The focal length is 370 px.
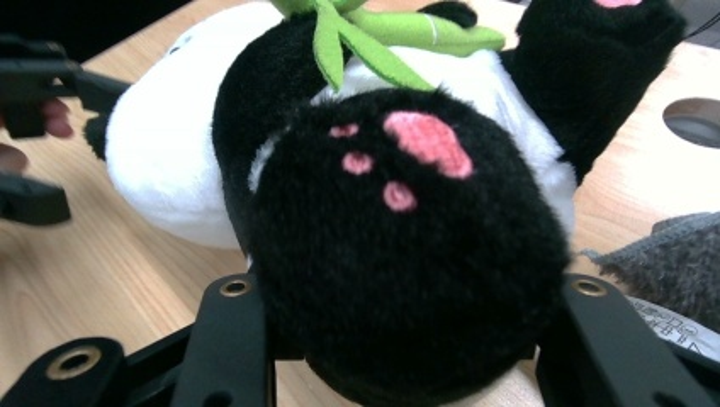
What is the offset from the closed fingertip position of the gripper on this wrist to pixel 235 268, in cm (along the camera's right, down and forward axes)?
(-8.9, 3.6, 12.5)

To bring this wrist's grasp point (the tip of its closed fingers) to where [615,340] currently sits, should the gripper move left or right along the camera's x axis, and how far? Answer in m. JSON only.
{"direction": "right", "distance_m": 0.033}

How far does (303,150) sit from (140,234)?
0.252 meters

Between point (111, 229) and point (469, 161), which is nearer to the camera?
point (469, 161)

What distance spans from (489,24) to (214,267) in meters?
0.326

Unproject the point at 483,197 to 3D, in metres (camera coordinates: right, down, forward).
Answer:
(0.020, -0.001, 0.060)

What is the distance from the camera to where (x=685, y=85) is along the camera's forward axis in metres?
0.269

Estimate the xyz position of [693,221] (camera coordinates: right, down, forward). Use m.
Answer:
(0.126, 0.007, 0.138)

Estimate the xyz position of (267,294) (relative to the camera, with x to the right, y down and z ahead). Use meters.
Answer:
(-0.017, 0.017, 0.068)

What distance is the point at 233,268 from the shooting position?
0.238m

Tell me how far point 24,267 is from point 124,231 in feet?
0.246

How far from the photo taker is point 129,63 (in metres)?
0.417

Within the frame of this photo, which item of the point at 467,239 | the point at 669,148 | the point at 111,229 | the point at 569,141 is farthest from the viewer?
the point at 111,229

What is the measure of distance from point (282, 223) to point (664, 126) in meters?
0.295

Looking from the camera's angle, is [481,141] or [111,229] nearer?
[481,141]

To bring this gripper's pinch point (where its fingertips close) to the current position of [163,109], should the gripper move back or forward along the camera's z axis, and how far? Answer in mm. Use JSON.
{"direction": "forward", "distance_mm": 38}

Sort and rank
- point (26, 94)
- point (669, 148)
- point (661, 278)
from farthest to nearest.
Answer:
point (669, 148) > point (26, 94) > point (661, 278)

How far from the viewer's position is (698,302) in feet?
0.463

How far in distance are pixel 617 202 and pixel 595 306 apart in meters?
0.191

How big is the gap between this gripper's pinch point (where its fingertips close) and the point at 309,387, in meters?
0.122

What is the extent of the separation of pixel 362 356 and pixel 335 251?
18mm

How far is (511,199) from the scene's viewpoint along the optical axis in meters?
0.062

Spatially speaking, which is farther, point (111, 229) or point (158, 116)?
point (111, 229)

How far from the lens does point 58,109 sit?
0.226 metres

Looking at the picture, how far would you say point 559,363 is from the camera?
0.069 metres

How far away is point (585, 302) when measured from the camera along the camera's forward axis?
0.070 metres

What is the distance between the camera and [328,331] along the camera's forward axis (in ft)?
0.197
